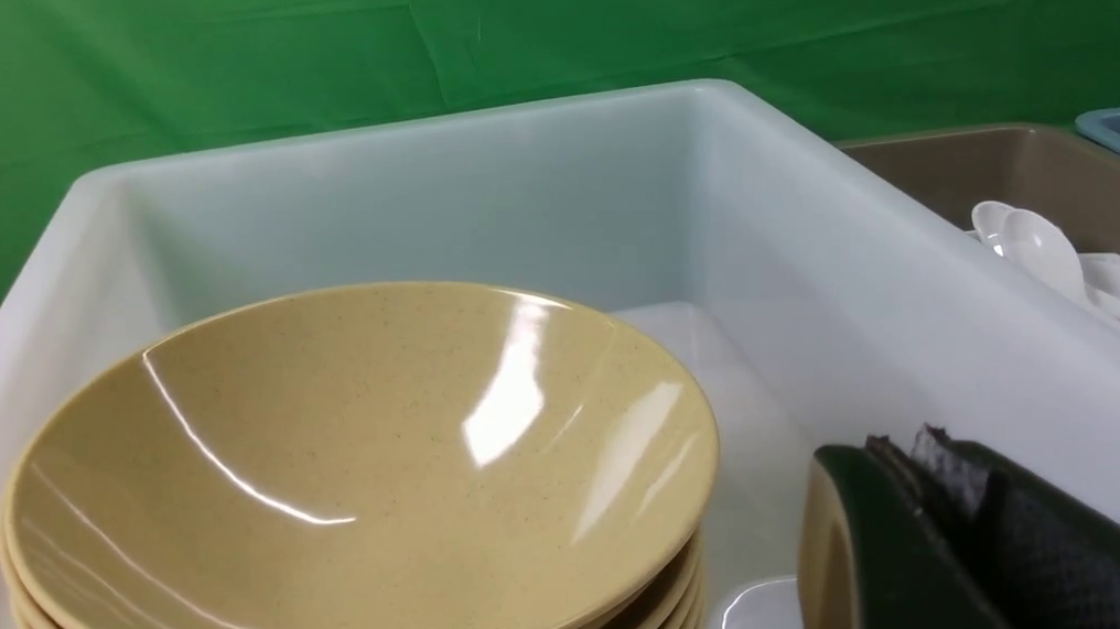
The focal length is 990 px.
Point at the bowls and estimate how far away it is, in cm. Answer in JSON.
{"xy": [358, 453], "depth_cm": 41.2}
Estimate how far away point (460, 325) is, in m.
0.428
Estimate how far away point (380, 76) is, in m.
0.638
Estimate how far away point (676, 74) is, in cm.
65.7
